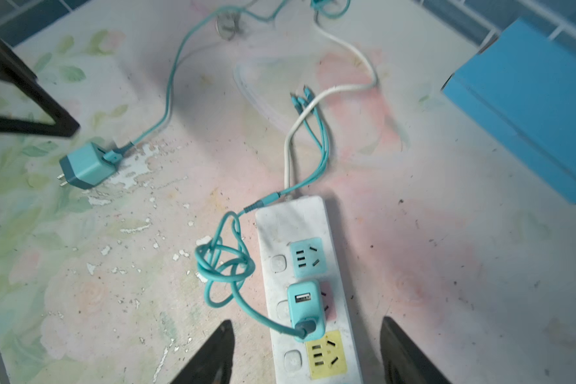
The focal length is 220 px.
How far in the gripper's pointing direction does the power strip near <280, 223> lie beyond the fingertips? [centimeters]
14.1
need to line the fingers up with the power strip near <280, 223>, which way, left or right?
left
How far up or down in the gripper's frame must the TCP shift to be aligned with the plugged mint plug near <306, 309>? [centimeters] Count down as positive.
6.1
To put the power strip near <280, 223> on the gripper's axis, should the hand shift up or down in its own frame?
down
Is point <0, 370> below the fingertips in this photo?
yes
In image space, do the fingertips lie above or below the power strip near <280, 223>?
below
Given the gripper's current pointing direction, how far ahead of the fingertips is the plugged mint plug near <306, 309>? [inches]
2.3
